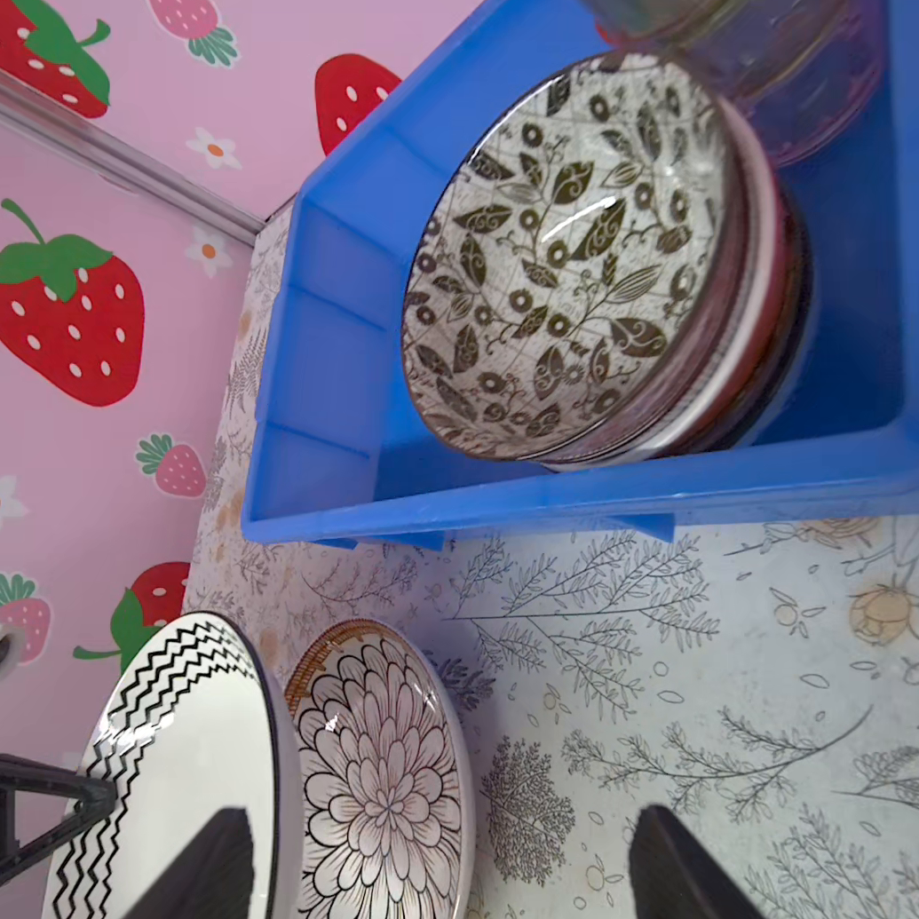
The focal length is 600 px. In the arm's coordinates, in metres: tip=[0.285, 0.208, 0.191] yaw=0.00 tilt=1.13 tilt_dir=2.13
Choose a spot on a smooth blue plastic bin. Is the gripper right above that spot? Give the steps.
Smooth blue plastic bin: pixel (874, 438)
Spot straight below the gripper: (823, 805)
Gap right in the image ≈ 0.059 m
Gap up in the image ≈ 0.074 m
Image right, in the arm's axes = (cos(yaw), sin(yaw)) = (cos(0.00), sin(0.00)) = (1.000, 0.000)
Image up, in the arm's axes = (-sin(yaw), cos(yaw)) = (0.000, 1.000)
Move = gap right × image right + gap up × image up = 0.059 × (1.000, 0.000) + 0.074 × (0.000, 1.000) = (0.059, 0.074) m
Goal = tip + move = (0.285, 0.208) + (0.059, 0.074) = (0.344, 0.282) m
Distance to move = √(0.059² + 0.074²) = 0.095 m
Lined up (within 0.02 m)? 0.095 ≥ 0.02, so no
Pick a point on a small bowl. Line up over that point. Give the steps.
Small bowl: pixel (572, 238)
Spot straight below the gripper: (823, 805)
Gap right in the image ≈ -0.014 m
Gap up in the image ≈ 0.187 m
Image right, in the arm's axes = (cos(yaw), sin(yaw)) = (cos(0.00), sin(0.00)) = (1.000, 0.000)
Image up, in the arm's axes = (-sin(yaw), cos(yaw)) = (0.000, 1.000)
Move = gap right × image right + gap up × image up = -0.014 × (1.000, 0.000) + 0.187 × (0.000, 1.000) = (-0.014, 0.187) m
Goal = tip + move = (0.285, 0.208) + (-0.014, 0.187) = (0.271, 0.395) m
Distance to move = √((-0.014)² + 0.187²) = 0.188 m
Lined up before moving (within 0.02 m)? 0.188 ≥ 0.02, so no
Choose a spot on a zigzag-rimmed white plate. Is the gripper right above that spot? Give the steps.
Zigzag-rimmed white plate: pixel (194, 741)
Spot straight below the gripper: (823, 805)
Gap right in the image ≈ -0.264 m
Gap up in the image ≈ 0.026 m
Image right, in the arm's axes = (cos(yaw), sin(yaw)) = (cos(0.00), sin(0.00)) = (1.000, 0.000)
Image up, in the arm's axes = (-sin(yaw), cos(yaw)) = (0.000, 1.000)
Move = gap right × image right + gap up × image up = -0.264 × (1.000, 0.000) + 0.026 × (0.000, 1.000) = (-0.264, 0.026) m
Goal = tip + move = (0.285, 0.208) + (-0.264, 0.026) = (0.021, 0.234) m
Distance to move = √((-0.264)² + 0.026²) = 0.265 m
Lined up (within 0.02 m)? 0.265 ≥ 0.02, so no
